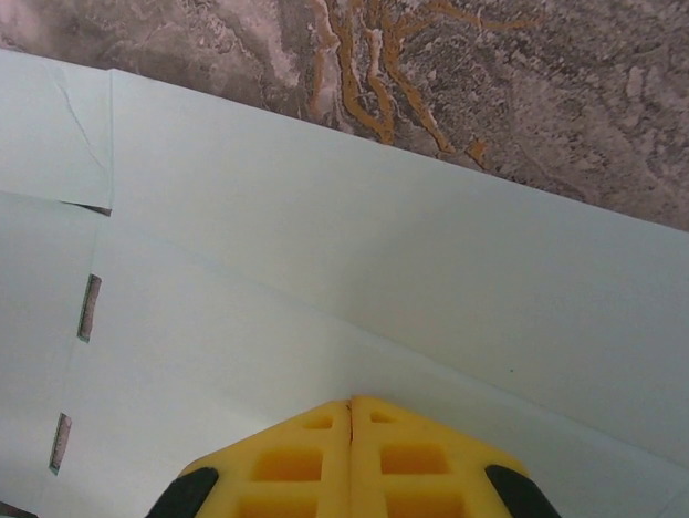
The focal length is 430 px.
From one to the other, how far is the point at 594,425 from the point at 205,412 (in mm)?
89

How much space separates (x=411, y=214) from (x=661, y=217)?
44mm

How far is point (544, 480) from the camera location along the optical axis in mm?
84

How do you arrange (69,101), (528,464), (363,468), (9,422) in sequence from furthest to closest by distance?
1. (9,422)
2. (69,101)
3. (528,464)
4. (363,468)

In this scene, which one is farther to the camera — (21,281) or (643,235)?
(21,281)

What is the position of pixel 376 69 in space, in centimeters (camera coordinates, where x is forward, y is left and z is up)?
(9.2, -0.7, 4.0)

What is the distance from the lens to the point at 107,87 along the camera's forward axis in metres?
0.112

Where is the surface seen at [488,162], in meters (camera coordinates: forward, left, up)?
(0.085, -0.028, 0.019)

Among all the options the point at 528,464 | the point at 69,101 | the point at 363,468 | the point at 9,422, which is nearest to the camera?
the point at 363,468

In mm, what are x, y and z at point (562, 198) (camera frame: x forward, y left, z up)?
(79, -40, 11)

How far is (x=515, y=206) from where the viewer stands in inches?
3.23

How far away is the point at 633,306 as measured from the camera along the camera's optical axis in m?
0.076

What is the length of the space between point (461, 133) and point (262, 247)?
0.167 ft

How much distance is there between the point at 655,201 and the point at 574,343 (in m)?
0.029

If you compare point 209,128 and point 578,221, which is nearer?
point 578,221

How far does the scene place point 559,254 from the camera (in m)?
0.080

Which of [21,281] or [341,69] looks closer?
[341,69]

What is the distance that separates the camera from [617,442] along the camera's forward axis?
0.079 meters

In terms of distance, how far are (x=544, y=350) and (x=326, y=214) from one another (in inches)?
2.05

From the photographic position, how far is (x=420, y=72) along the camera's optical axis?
88mm

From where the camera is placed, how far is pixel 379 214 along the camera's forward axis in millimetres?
91

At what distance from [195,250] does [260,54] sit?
0.050 metres

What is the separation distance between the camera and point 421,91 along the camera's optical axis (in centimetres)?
8.9
